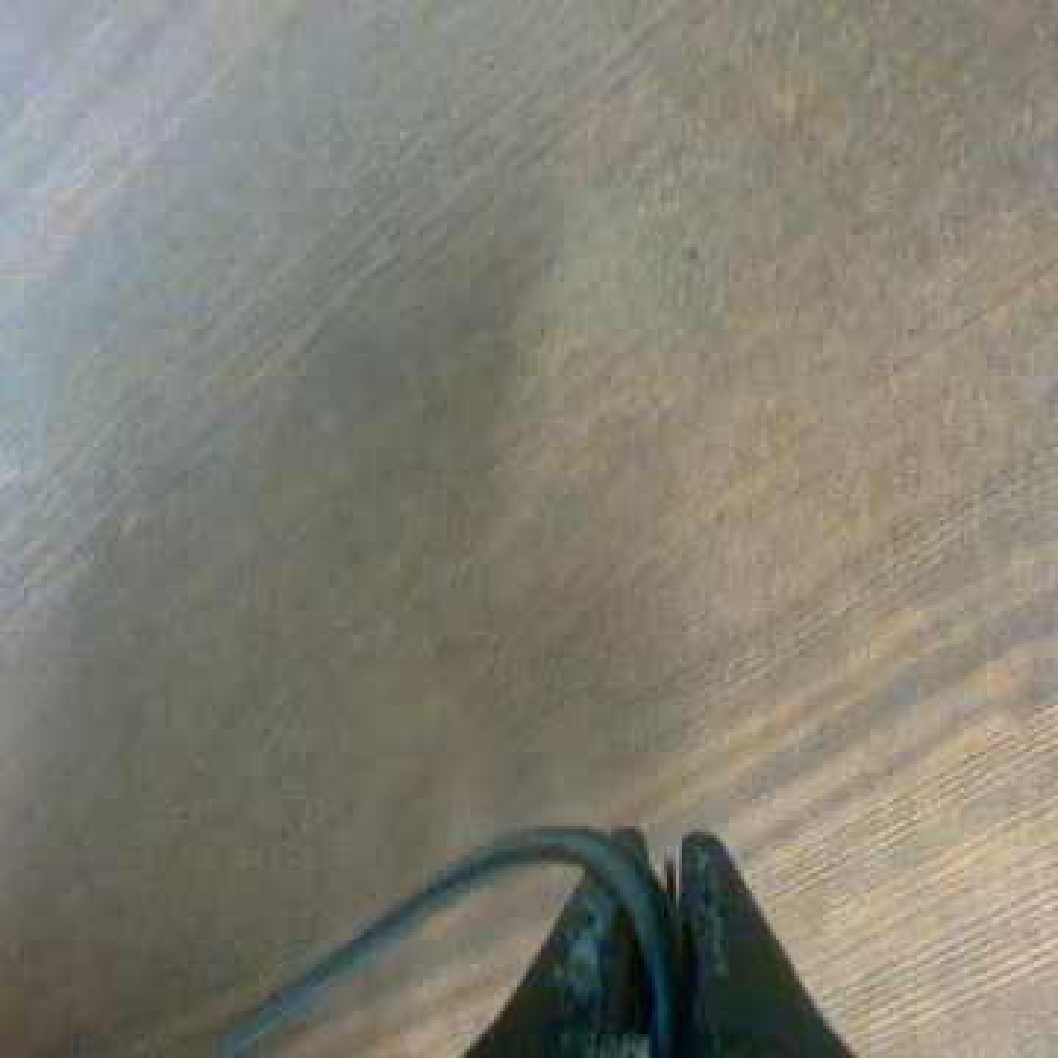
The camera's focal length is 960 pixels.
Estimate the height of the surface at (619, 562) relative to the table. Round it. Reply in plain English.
The surface at (619, 562) is 0.00 metres above the table.
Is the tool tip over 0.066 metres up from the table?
yep
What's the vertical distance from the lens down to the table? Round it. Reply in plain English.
The lens's height over the table is 0.20 metres.
